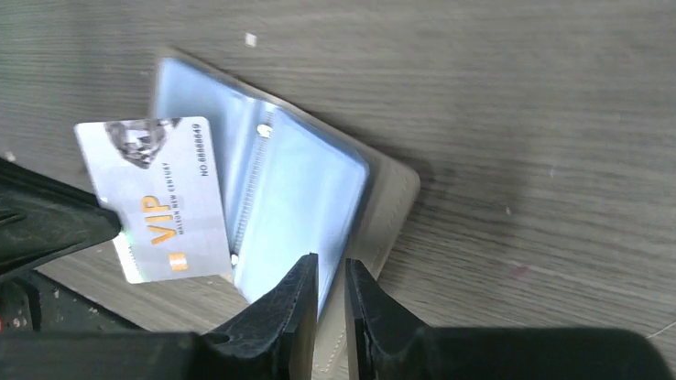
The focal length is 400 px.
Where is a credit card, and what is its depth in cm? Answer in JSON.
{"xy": [148, 156], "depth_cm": 17.9}
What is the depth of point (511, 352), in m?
0.033
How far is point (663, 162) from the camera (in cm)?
11.7
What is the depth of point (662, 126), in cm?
11.6
